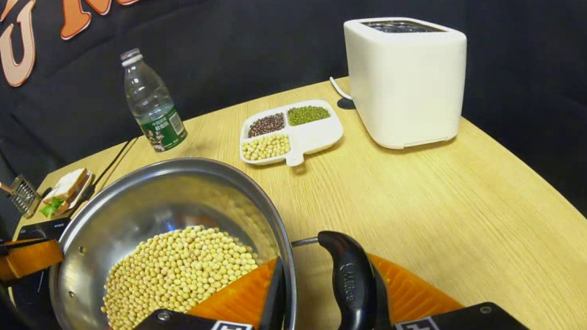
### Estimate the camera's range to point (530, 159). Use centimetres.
52.1cm

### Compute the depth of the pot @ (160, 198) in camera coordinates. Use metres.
0.230m

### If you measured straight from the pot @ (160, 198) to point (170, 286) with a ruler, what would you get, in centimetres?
9.8cm

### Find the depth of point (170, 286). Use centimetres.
18.2cm

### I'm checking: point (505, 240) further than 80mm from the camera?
yes

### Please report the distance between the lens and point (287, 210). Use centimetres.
27.5cm

